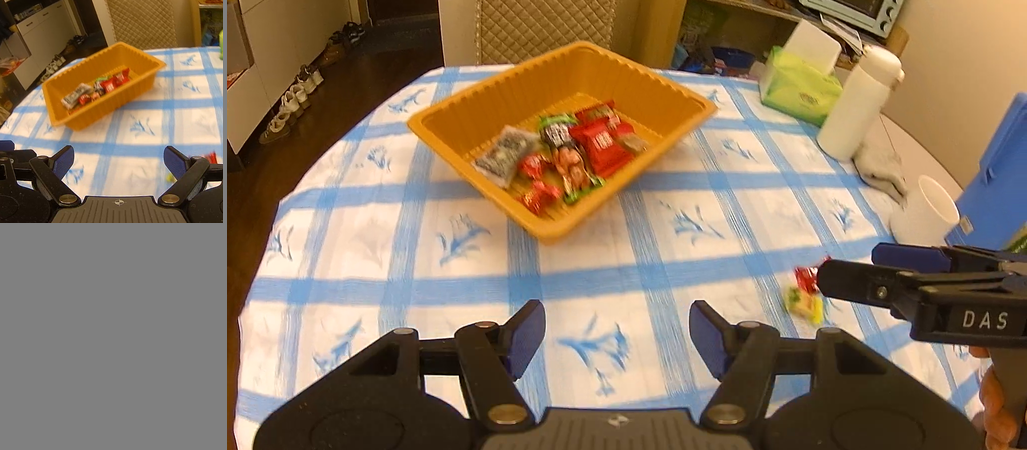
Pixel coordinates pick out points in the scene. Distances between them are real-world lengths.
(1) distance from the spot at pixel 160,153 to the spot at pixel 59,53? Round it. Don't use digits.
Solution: one hundred seven inches
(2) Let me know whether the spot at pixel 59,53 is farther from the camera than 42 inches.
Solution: yes
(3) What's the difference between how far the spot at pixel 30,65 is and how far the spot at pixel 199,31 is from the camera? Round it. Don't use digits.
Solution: fifty-three inches
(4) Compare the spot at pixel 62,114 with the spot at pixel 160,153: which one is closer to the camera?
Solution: the spot at pixel 160,153
